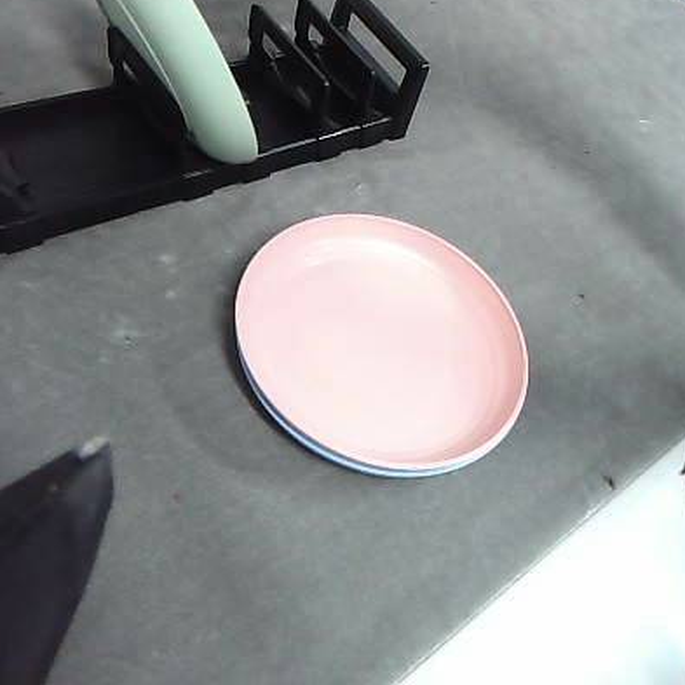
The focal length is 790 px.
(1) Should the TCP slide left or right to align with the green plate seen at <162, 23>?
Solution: Left!
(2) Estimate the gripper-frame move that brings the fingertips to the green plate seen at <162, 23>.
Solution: Left: 0.139 m / up: 0.043 m / forward: 0.374 m
